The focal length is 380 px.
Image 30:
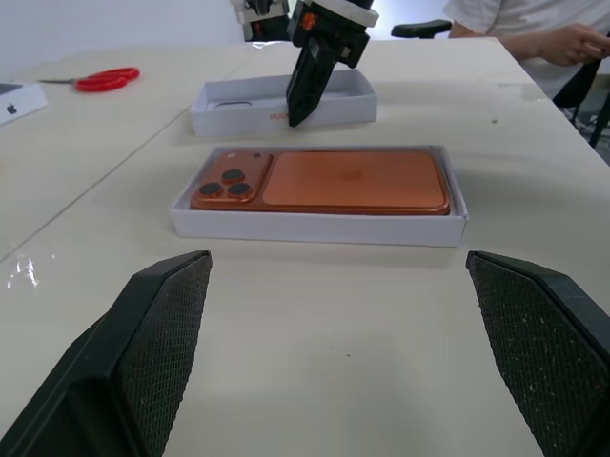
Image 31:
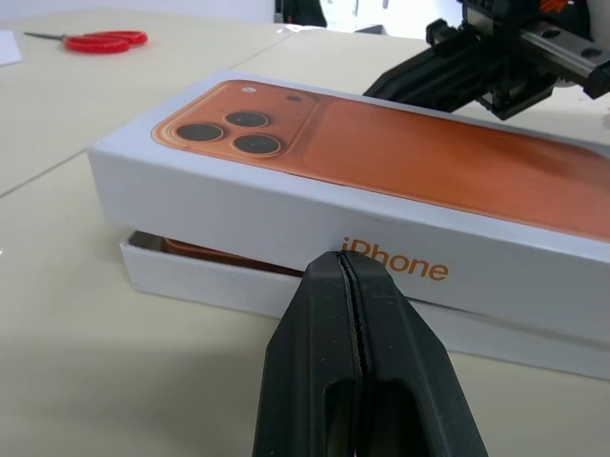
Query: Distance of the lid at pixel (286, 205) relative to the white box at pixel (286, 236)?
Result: Somewhere around 1.0 cm.
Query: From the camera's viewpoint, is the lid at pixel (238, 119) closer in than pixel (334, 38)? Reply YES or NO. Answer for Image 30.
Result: NO
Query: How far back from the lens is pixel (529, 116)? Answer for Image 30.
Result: The camera is 36.4 cm from pixel (529, 116).
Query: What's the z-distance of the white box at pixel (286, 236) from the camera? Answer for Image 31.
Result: The depth is 10.4 cm.
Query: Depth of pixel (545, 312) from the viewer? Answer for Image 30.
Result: 7.0 cm or so.
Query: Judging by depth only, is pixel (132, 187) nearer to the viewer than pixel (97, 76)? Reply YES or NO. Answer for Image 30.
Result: YES
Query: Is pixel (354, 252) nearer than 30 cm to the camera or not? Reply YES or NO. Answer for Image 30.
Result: YES
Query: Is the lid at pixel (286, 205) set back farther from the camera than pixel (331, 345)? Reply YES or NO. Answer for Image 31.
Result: YES
